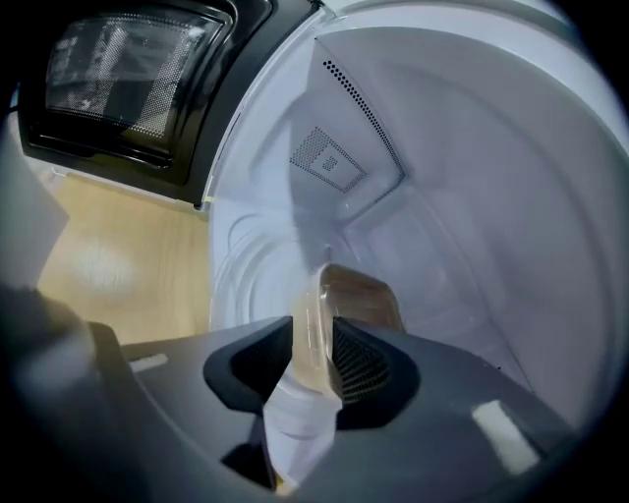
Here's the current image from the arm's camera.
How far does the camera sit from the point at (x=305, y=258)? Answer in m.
0.205 m
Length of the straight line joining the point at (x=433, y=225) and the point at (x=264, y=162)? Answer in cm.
29.2 cm
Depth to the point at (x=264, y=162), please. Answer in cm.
15.0 cm
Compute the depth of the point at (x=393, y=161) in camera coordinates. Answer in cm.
19.9 cm
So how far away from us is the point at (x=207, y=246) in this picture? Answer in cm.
15.9 cm
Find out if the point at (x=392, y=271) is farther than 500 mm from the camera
No
